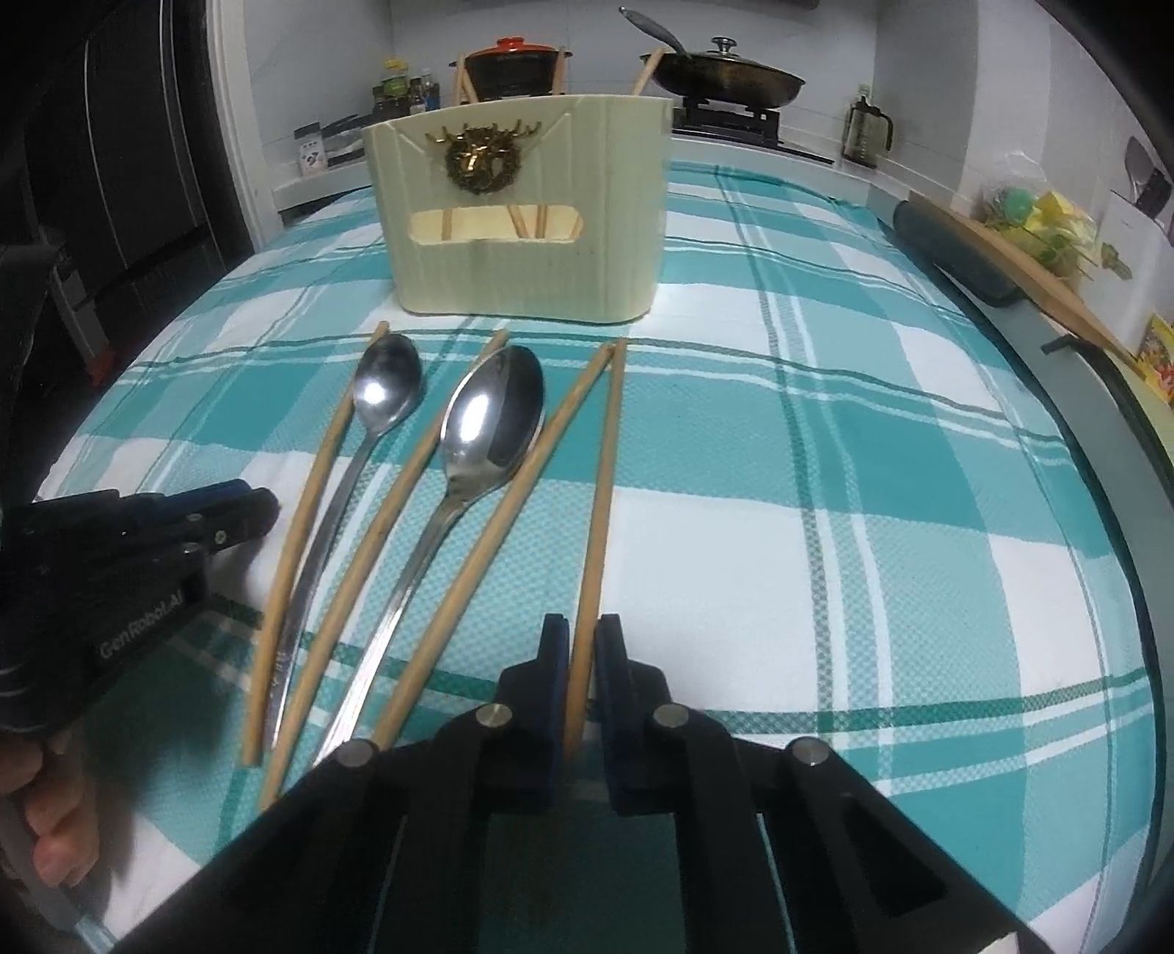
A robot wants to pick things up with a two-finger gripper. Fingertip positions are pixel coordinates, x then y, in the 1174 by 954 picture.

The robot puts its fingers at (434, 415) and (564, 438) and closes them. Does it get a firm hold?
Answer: Yes

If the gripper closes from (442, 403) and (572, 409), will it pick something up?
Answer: Yes

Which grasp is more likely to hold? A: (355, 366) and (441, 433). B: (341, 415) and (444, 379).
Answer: B

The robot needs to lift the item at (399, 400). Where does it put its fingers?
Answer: [[334, 417], [448, 368]]

